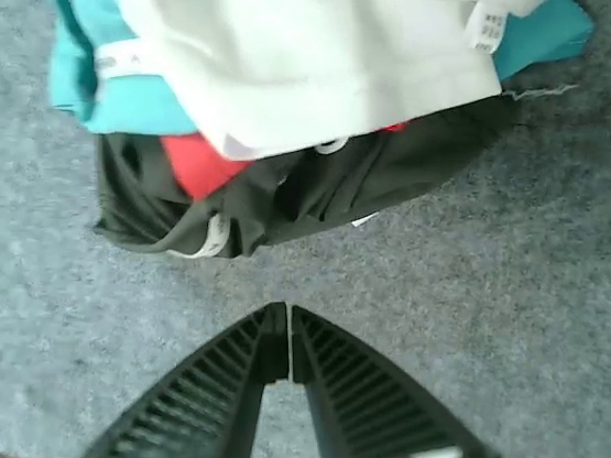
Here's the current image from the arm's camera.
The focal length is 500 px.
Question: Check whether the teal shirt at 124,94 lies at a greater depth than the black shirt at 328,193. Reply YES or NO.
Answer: NO.

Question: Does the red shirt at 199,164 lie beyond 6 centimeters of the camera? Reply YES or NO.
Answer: YES.

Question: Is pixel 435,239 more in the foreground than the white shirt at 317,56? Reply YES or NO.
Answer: NO.

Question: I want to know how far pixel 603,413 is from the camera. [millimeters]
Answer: It's about 207 millimeters away.

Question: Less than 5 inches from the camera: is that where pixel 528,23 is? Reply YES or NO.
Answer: NO.

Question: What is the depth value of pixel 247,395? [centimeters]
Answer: 9.9 centimeters.

